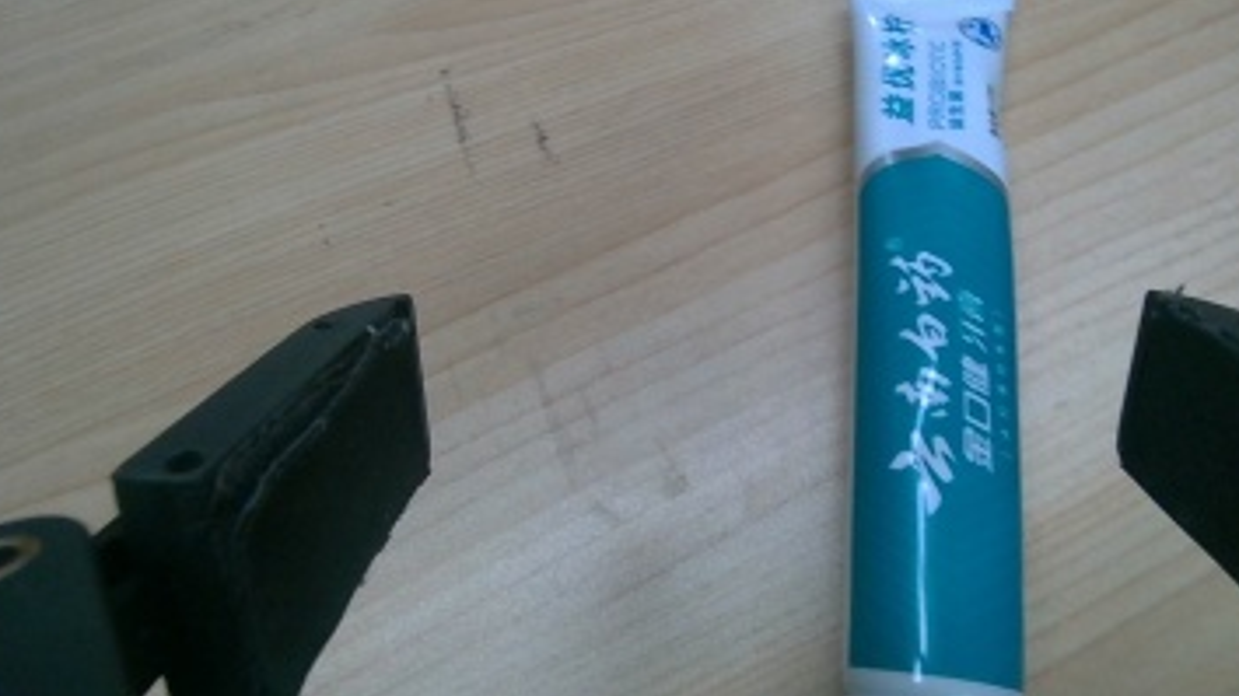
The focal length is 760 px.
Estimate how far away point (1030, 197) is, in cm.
19.1
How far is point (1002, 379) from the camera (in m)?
0.152
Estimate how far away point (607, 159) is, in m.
0.208
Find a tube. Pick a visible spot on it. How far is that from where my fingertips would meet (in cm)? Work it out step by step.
Where the fingertips would meet: pixel (754, 330), depth ~ 11.4 cm
Tube: pixel (936, 386), depth ~ 14.7 cm
Forward = object depth - fingertip depth = 14.7 - 11.4 = 3.3 cm
Right of the fingertips ~ 3.8 cm
Down from the fingertips ~ 1.3 cm
Total distance = sqrt(forward**2 + right**2 + down**2) = sqrt(3.3**2 + 3.8**2 + 1.3**2) = 5.2 cm
